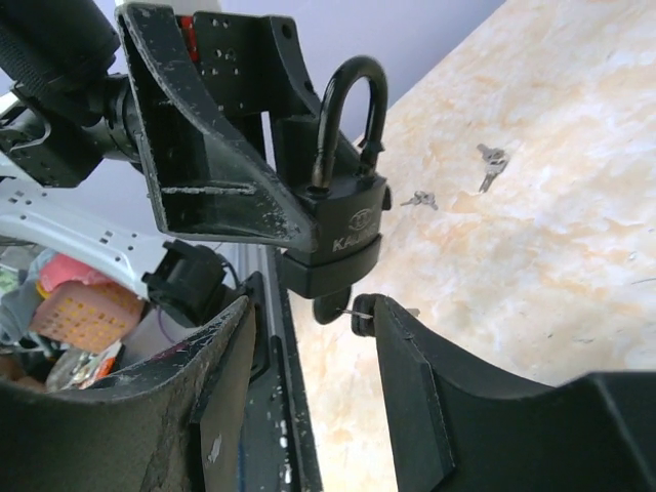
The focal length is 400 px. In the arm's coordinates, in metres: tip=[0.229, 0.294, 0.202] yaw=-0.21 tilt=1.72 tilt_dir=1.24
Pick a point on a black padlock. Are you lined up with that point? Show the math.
Black padlock: pixel (344, 204)
Spot straight below the gripper: (516, 471)
Offset right in the picture ~ 0.019 m (as if seen from straight overhead; perspective puts the point's pixel left of the landing spot)
Offset up in the picture ~ 0.043 m
Picture right, in the arm's axes = (cos(yaw), sin(yaw)) = (cos(-0.21), sin(-0.21)) = (0.978, -0.208)
Picture up, in the arm's axes = (-sin(yaw), cos(yaw)) = (0.208, 0.978)
Move = offset right * picture right + offset up * picture up = 0.019 * (0.978, -0.208) + 0.043 * (0.208, 0.978) = (0.028, 0.038) m
Target = tip + move = (0.229, 0.294) + (0.028, 0.038) = (0.257, 0.332) m
Distance to move = sqrt(0.028**2 + 0.038**2) = 0.047 m
Lined up (within 0.02 m)? 0.047 >= 0.02, so no
